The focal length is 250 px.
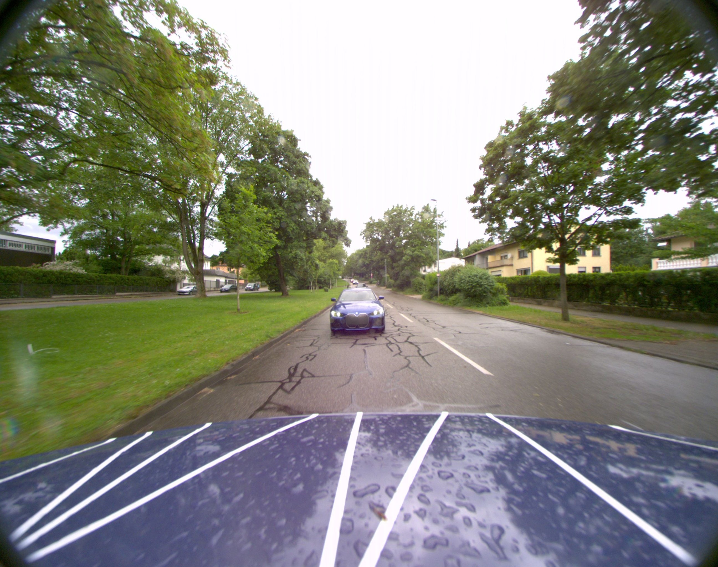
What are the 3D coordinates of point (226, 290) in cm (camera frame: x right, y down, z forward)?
(-2456, 79, 4634)

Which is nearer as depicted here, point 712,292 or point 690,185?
point 690,185

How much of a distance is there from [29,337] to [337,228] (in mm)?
18992

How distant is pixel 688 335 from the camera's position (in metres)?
7.30

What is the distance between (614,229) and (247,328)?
14.1 m

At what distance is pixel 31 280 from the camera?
20.9 metres

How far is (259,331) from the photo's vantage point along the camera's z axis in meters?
8.15

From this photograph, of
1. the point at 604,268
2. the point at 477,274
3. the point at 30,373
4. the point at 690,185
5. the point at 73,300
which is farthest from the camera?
the point at 604,268

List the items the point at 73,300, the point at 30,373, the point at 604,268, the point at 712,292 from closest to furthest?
the point at 30,373, the point at 712,292, the point at 73,300, the point at 604,268

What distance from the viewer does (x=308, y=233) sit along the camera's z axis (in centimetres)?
2289

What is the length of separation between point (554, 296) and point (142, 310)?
73.7ft

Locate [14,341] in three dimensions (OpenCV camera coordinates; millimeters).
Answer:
(-8724, 1387, 6362)

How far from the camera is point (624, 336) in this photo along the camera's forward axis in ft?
24.8

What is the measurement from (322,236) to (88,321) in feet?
48.8

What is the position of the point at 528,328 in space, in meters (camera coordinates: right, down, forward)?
(6.28, 1.56, 9.39)

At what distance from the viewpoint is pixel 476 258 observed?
46183mm

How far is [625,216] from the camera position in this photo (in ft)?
29.3

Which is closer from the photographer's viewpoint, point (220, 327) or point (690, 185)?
point (690, 185)

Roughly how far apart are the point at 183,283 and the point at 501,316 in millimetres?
48008

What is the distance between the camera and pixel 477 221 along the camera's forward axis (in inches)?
484

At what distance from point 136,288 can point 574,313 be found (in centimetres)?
4321

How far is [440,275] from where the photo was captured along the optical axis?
21.3 meters

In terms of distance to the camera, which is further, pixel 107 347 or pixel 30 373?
pixel 107 347
